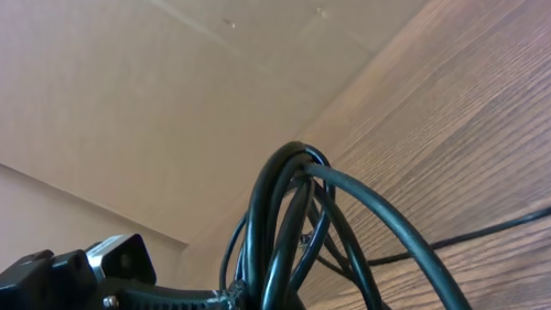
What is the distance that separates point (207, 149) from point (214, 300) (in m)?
0.650

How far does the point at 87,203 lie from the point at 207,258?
42.8 centimetres

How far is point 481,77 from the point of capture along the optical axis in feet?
1.216

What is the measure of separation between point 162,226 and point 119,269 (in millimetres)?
879

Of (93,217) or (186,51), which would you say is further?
(93,217)

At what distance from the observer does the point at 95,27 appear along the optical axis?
2.045ft

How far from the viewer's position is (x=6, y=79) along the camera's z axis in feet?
2.392

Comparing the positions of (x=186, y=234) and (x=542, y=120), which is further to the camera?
(x=186, y=234)

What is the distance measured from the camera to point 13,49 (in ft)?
2.208

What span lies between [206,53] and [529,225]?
53.9 centimetres

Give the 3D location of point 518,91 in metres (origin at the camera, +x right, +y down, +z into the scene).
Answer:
(0.220, -0.058, 0.325)

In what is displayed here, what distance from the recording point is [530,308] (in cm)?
23.7

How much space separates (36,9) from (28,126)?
1.076 ft

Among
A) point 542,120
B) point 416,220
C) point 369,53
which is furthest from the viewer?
point 369,53

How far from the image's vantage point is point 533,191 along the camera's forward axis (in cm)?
27.1

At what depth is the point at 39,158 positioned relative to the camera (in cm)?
90.4

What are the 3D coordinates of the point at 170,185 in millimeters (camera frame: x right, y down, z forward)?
(-270, 80, 912)

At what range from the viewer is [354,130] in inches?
21.50

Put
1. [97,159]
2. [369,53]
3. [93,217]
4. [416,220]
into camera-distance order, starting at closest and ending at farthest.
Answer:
[416,220]
[369,53]
[97,159]
[93,217]

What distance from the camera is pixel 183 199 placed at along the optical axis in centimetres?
94.4

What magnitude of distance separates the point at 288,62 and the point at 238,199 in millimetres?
389

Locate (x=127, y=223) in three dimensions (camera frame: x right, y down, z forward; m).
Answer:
(-0.447, 0.206, 1.063)
